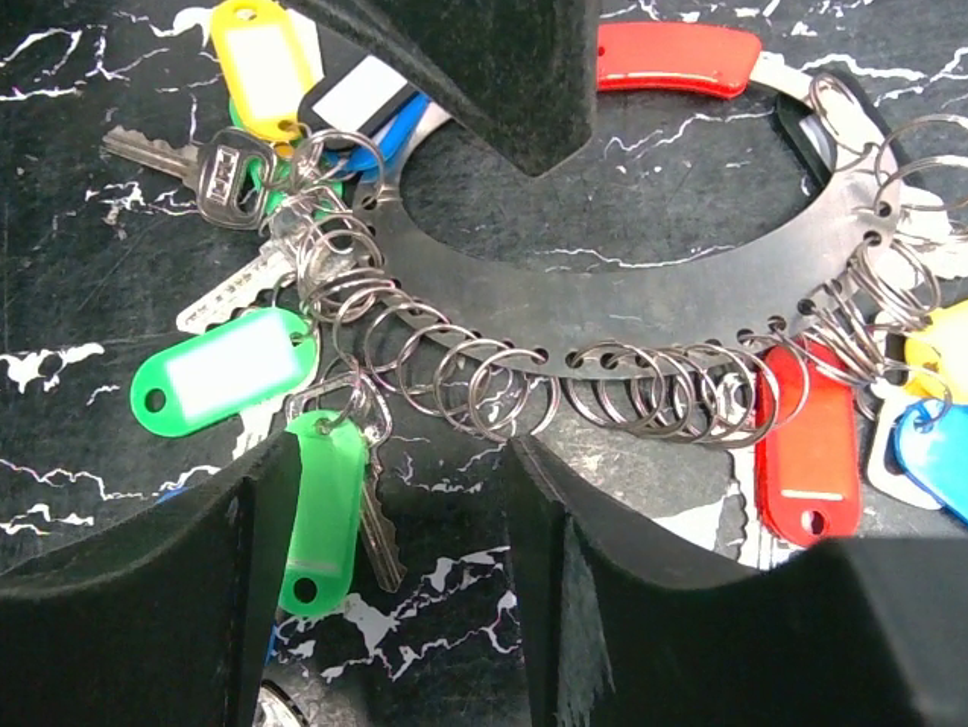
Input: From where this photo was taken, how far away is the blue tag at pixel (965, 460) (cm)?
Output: 14.8 cm
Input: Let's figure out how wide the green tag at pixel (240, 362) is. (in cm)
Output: 2.1 cm
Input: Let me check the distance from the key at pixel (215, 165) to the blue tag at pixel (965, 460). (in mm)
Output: 195 mm
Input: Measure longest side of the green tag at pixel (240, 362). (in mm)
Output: 46 mm
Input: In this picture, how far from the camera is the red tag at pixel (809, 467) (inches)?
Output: 5.9 in
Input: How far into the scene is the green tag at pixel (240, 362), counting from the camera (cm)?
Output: 16.1 cm
